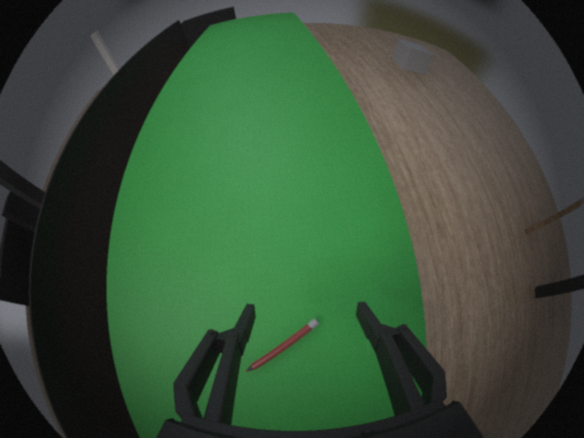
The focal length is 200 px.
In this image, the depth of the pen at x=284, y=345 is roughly 20.5 centimetres.
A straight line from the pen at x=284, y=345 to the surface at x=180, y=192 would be 27.9 centimetres long.
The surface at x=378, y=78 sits 162.3 centimetres from the camera.
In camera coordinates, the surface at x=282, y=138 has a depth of 32.2 centimetres.
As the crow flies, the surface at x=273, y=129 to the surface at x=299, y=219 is 18.0 centimetres.
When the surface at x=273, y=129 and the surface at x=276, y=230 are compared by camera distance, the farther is the surface at x=273, y=129.
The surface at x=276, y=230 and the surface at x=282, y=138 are 16.5 centimetres apart.
